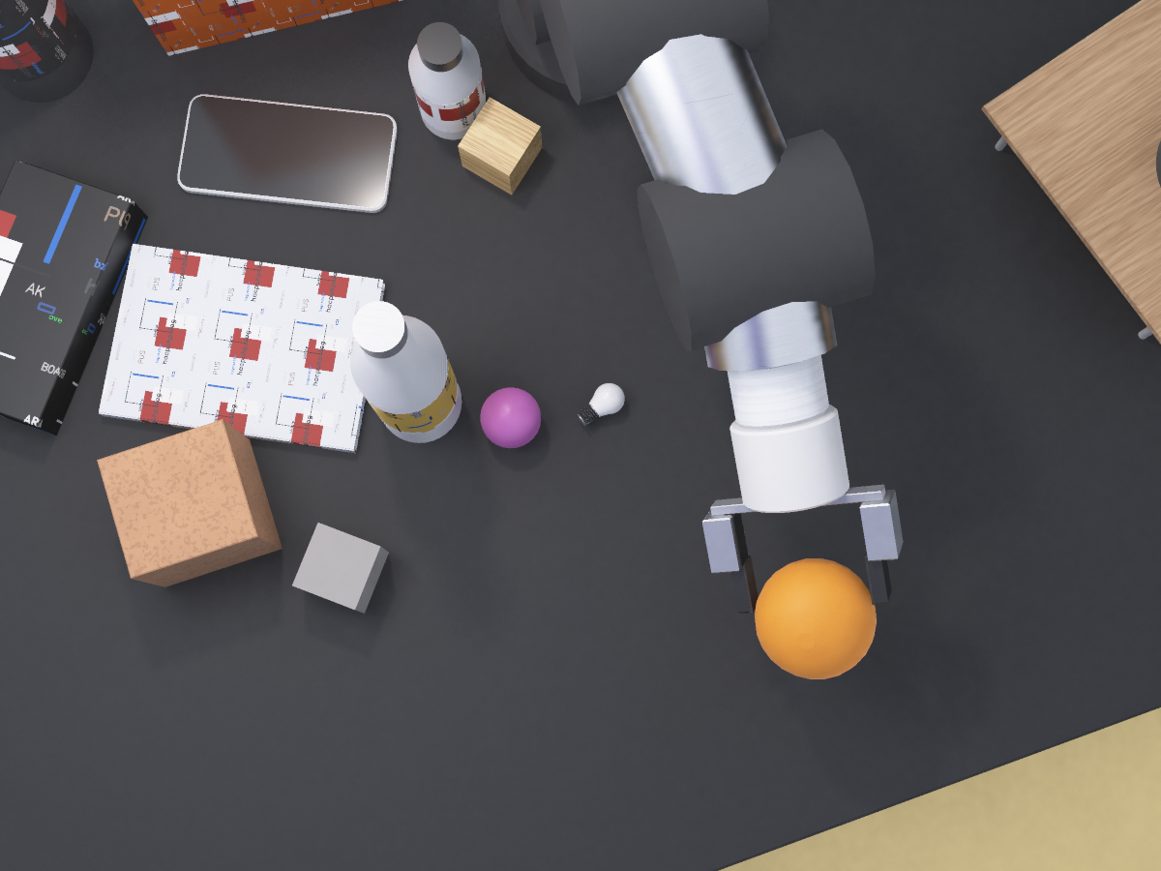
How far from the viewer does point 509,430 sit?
1070mm

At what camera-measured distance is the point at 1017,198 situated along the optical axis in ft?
3.734

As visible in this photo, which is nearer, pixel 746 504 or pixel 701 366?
pixel 746 504

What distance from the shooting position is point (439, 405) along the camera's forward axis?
101.9 cm

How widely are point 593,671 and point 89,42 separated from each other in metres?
0.594

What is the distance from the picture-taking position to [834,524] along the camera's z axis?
109.9 cm

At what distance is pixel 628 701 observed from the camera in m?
1.079

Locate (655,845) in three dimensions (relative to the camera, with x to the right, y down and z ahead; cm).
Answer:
(5.1, 28.1, 106.3)

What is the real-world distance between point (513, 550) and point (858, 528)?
0.805 ft

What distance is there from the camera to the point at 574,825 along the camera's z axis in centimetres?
106.5

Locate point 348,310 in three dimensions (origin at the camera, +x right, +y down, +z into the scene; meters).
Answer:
(-0.166, -0.090, 1.112)

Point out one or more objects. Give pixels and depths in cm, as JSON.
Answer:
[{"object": "phone", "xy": [287, 153], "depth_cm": 113.6}, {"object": "book", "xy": [238, 347], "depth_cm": 110.8}]

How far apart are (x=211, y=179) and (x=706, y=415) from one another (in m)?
0.401

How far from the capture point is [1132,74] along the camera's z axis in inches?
42.84

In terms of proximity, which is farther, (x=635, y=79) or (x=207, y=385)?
(x=207, y=385)

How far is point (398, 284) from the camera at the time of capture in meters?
1.128

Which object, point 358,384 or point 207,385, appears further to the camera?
point 207,385

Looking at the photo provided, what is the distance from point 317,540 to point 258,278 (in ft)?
0.665
